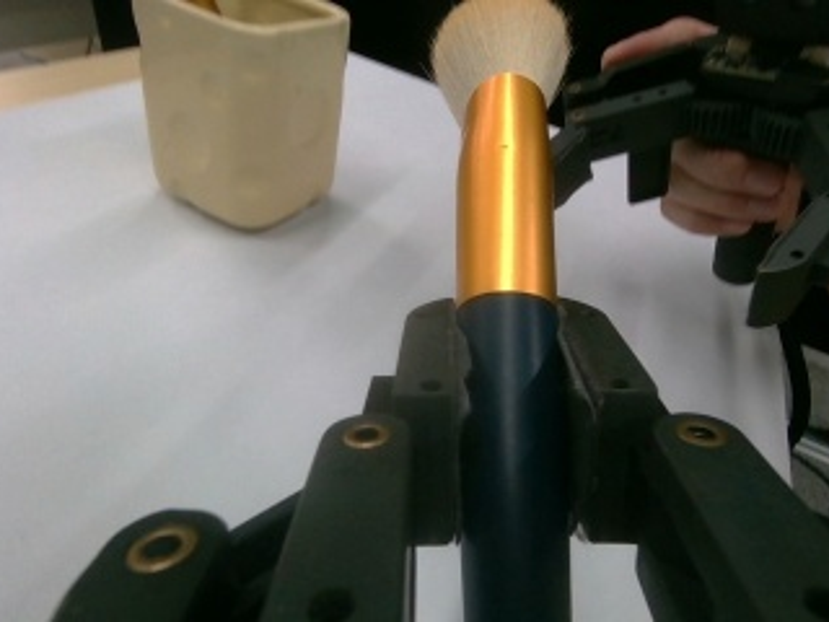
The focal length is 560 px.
If someone looked at this image through the back of the sheet, on which side of the gold ferrule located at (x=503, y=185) would they see the cup, left or right?
A) left
B) right
B
Suppose the image is rotated so its right edge becomes the top edge. Would the cup be below or above the gold ferrule?
A) below
B) above
A
Suppose a leash fixed at the camera lets a toy go as far as the cup at most. Could the toy get to the gold ferrule?
A) yes
B) no
A
Suppose the cup and the gold ferrule were aligned directly in front of the lens, one behind the other. Which would hide the other, the cup or the gold ferrule?
A) the cup
B) the gold ferrule
B
